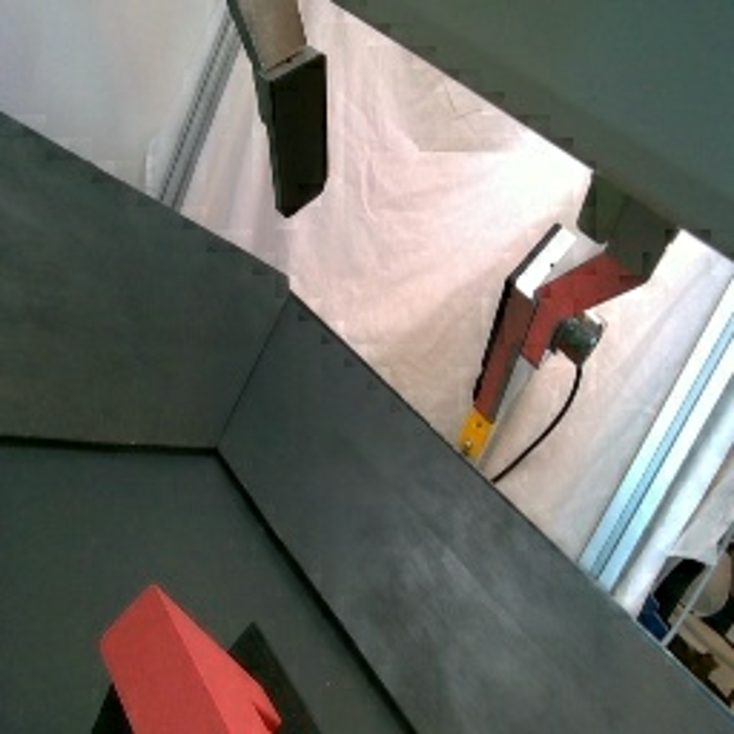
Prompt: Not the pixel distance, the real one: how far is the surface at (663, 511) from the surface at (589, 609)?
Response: roughly 13 centimetres

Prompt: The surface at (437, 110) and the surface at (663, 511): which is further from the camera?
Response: the surface at (437, 110)

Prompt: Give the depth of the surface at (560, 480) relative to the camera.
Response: roughly 55 centimetres

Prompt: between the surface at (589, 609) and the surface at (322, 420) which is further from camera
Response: the surface at (322, 420)

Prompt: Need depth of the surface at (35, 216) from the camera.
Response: roughly 38 centimetres

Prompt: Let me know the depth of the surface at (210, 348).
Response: roughly 53 centimetres

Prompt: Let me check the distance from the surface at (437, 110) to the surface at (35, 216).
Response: roughly 57 centimetres

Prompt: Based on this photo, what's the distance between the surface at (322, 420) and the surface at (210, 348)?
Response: roughly 15 centimetres

